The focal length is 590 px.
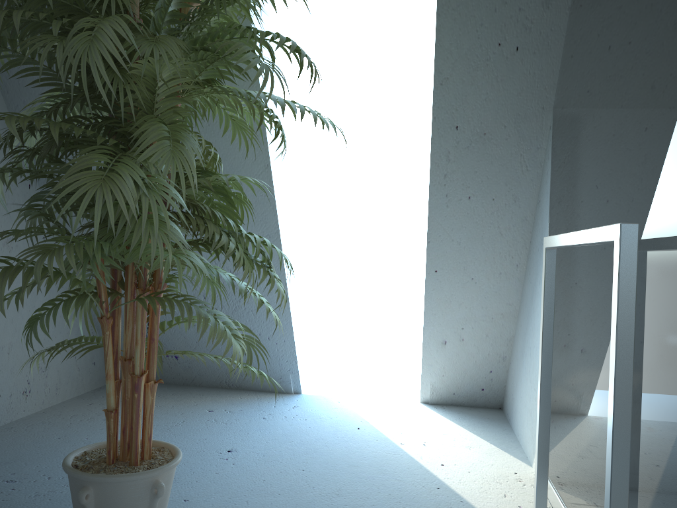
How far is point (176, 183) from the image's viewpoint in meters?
1.54

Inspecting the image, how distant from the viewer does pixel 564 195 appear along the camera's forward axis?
6.33ft

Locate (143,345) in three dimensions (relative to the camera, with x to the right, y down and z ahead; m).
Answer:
(-0.48, 0.23, 1.45)

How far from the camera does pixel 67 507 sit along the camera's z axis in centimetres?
176

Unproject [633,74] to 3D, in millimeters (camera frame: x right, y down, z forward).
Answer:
(662, -403, 1318)

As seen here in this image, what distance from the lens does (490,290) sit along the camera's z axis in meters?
2.70

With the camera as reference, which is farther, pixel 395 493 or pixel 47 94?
pixel 395 493

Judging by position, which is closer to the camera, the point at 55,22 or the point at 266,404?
the point at 55,22

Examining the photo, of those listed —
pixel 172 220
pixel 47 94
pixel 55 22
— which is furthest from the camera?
pixel 47 94

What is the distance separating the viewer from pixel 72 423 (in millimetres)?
2608

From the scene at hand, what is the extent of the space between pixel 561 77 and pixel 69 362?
2.63 meters

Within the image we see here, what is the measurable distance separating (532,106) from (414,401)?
1.76m

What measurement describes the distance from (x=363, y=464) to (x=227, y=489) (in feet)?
1.78

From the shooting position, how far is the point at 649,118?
3.96 feet

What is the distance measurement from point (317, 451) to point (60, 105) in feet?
5.23

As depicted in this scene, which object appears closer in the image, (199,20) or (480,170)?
(199,20)

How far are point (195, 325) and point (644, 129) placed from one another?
2426 millimetres

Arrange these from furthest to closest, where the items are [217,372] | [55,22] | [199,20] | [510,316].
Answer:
1. [217,372]
2. [510,316]
3. [199,20]
4. [55,22]

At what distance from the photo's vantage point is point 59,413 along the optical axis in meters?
2.74

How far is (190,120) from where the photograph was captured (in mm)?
1830

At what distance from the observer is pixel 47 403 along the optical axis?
2.83 metres

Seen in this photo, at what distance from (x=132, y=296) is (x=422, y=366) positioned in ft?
6.26

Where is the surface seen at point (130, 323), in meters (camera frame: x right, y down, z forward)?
(-0.52, 0.17, 1.47)
